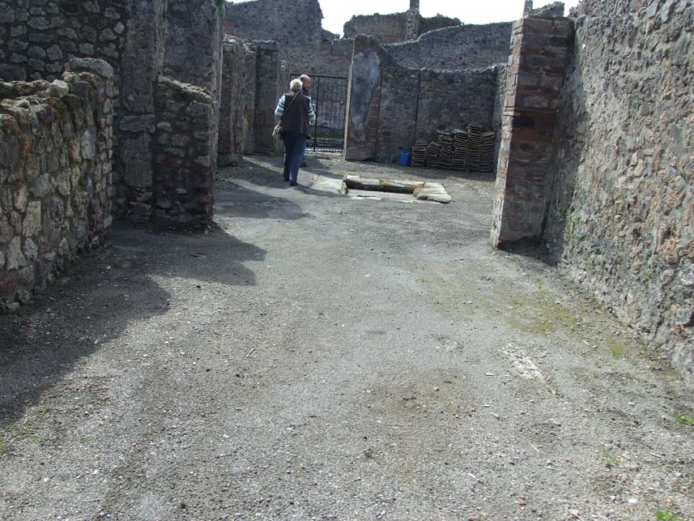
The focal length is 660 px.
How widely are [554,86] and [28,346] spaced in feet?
17.5

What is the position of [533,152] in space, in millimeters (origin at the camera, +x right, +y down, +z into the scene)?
(1920, -1112, 6771)

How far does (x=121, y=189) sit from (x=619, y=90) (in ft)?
15.9

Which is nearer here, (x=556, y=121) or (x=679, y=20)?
(x=679, y=20)

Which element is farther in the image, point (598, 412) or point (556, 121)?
point (556, 121)

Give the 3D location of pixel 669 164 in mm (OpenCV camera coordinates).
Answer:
(2103, -630, 4292)

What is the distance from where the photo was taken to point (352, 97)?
17.1m

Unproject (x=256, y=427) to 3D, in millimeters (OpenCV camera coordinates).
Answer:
(-425, 779, 3099)

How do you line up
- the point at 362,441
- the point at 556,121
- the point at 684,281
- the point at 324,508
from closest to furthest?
the point at 324,508, the point at 362,441, the point at 684,281, the point at 556,121

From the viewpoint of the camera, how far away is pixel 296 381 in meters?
3.63

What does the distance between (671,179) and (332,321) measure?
2.42 m

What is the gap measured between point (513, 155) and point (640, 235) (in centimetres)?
237

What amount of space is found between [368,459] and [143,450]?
0.97 metres

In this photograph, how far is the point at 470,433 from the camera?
3189 mm

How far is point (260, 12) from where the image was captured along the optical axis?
30340 millimetres

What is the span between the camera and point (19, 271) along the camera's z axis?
161 inches

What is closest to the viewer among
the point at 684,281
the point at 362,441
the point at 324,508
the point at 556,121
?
the point at 324,508

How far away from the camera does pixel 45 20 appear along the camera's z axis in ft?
22.0

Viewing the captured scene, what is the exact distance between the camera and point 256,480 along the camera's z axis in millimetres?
2688

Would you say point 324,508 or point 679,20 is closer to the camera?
point 324,508

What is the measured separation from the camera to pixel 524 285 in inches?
231

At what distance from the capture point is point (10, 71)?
6.78 metres

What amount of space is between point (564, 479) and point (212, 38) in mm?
7748
